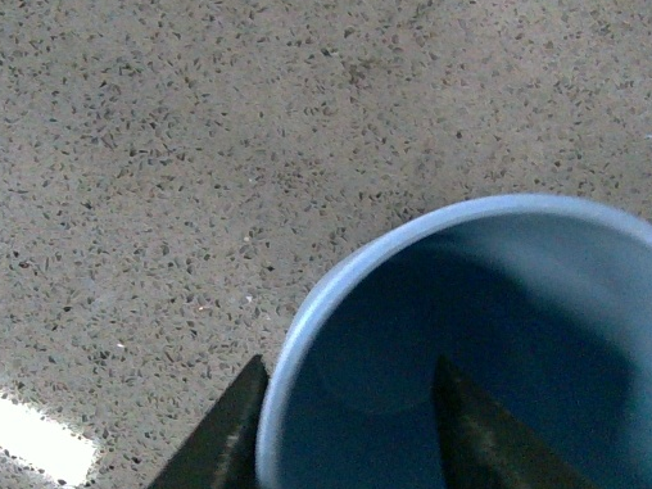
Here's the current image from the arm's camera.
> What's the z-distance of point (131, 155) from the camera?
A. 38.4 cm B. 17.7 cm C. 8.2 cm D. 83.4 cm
B
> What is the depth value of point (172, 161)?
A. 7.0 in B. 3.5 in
A
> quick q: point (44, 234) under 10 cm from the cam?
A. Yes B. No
B
